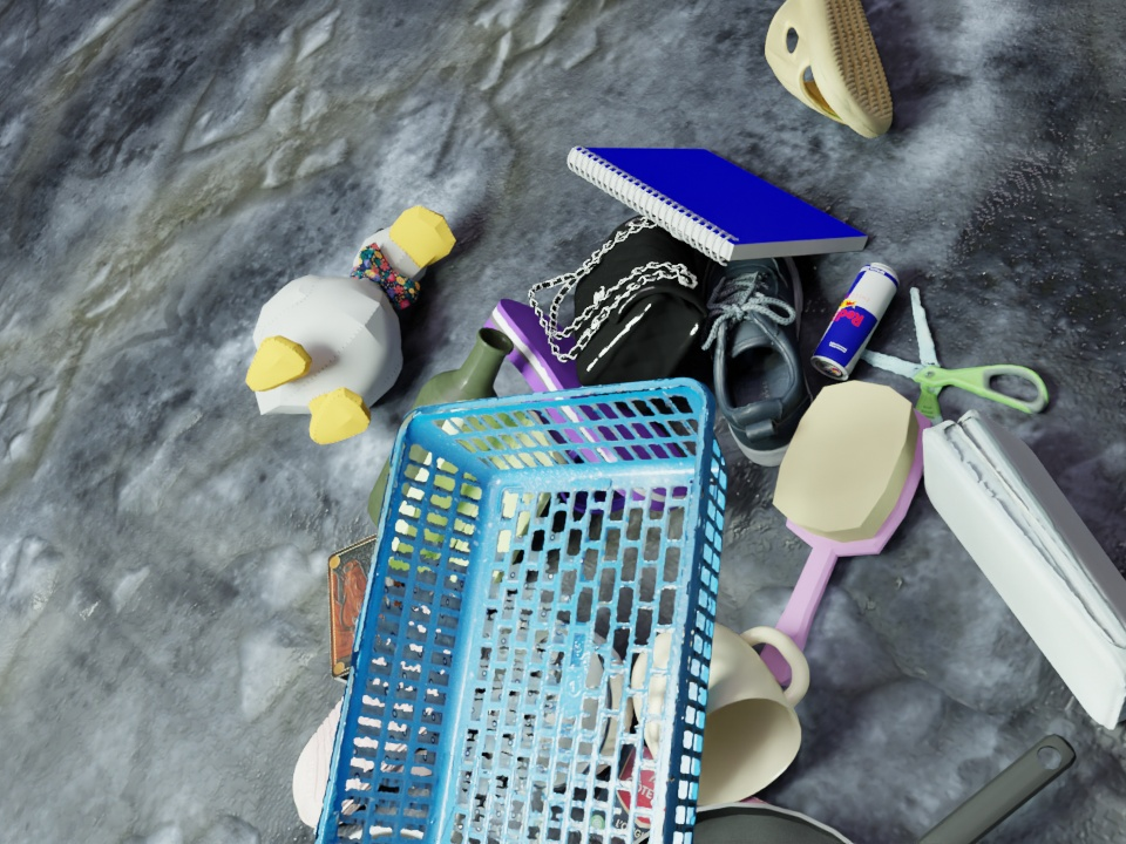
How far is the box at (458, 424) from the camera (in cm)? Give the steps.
Edges: (375, 485), (581, 462)
Physical span ≈ 16.6 cm
Span in the image = √((581 − 375)² + (485 − 462)²) = 207 px
Focal length ≈ 1080 px
Distance from the camera = focal length × physical span / span in the image = 1080 × 16.6 / 207 = 86.6 cm
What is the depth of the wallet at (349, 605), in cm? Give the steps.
Edges: (364, 537), (335, 677)
Physical span ≈ 12.6 cm
Span in the image = √((364 − 335)² + (677 − 537)²) = 143 px
Distance from the camera = focal length × physical span / span in the image = 1080 × 12.6 / 143 = 95.2 cm
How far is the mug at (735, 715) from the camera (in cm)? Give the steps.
Edges: (720, 624), (720, 805)
Physical span ≈ 12.2 cm
Span in the image = 805 − 624 = 181 px
Distance from the camera = focal length × physical span / span in the image = 1080 × 12.2 / 181 = 72.8 cm
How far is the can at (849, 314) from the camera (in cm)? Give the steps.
Edges: (886, 265), (825, 375)
Physical span ≈ 9.9 cm
Span in the image = √((886 − 825)² + (375 − 265)²) = 126 px
Distance from the camera = focal length × physical span / span in the image = 1080 × 9.9 / 126 = 84.9 cm
